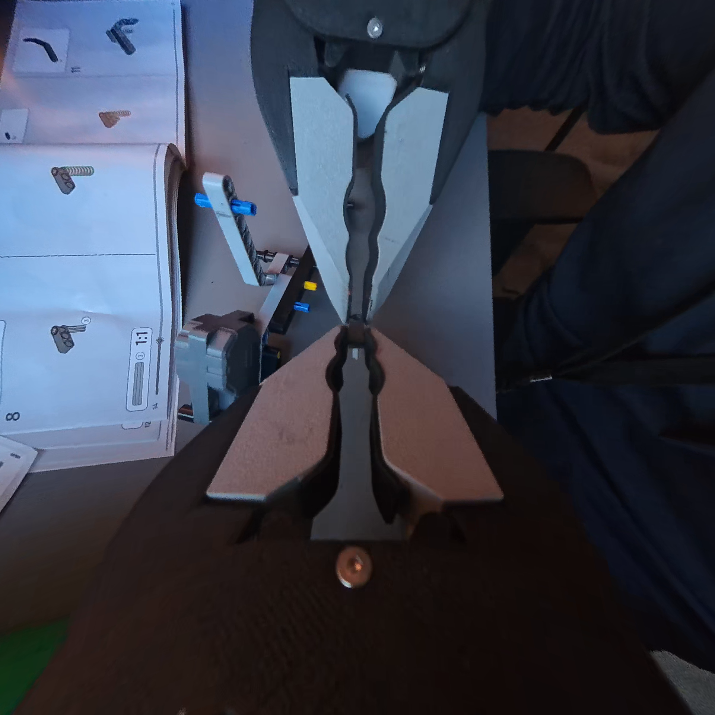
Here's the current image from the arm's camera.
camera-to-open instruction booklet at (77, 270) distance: 0.169 meters.
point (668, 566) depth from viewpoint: 0.166 meters.
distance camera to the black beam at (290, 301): 0.164 meters.
